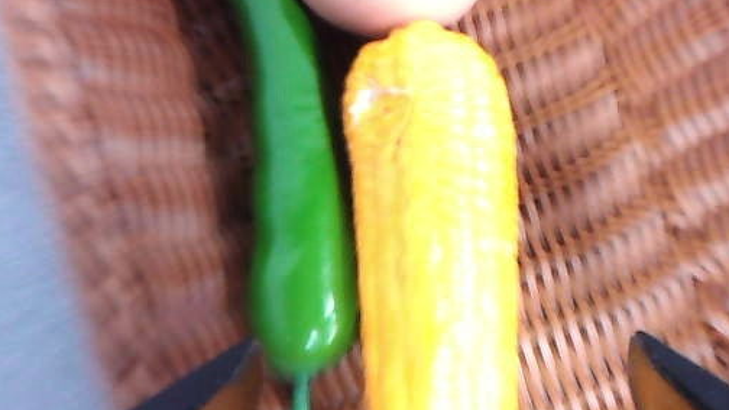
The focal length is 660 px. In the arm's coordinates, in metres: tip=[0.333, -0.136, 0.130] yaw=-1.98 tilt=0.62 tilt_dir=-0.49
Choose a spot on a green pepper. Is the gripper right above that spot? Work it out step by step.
Green pepper: at (303, 267)
Where the gripper would land: (443, 357)
Error right in the image ~ -0.038 m
Error up in the image ~ 0.026 m
Image right, in the arm's axes = (cos(yaw), sin(yaw)) = (cos(-1.98), sin(-1.98)) = (-0.398, -0.917)
Image up, in the arm's axes = (-sin(yaw), cos(yaw)) = (0.917, -0.398)
Move = error right * image right + error up * image up = -0.038 * (-0.398, -0.917) + 0.026 * (0.917, -0.398) = (0.039, 0.024) m
Goal = tip + move = (0.333, -0.136) + (0.039, 0.024) = (0.372, -0.112) m
Length of the move = sqrt(0.039**2 + 0.024**2) = 0.046 m
Lined up (within 0.02 m)? 0.046 >= 0.02, so no
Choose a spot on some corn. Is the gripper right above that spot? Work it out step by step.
Corn: at (428, 125)
Where the gripper would land: (443, 357)
Error right in the image ~ -0.004 m
Error up in the image ~ 0.062 m
Image right, in the arm's axes = (cos(yaw), sin(yaw)) = (cos(-1.98), sin(-1.98)) = (-0.398, -0.917)
Image up, in the arm's axes = (-sin(yaw), cos(yaw)) = (0.917, -0.398)
Move = error right * image right + error up * image up = -0.004 * (-0.398, -0.917) + 0.062 * (0.917, -0.398) = (0.058, -0.021) m
Goal = tip + move = (0.333, -0.136) + (0.058, -0.021) = (0.391, -0.157) m
Length of the move = sqrt(0.058**2 + (-0.021)**2) = 0.062 m
Lined up (within 0.02 m)? 0.062 >= 0.02, so no
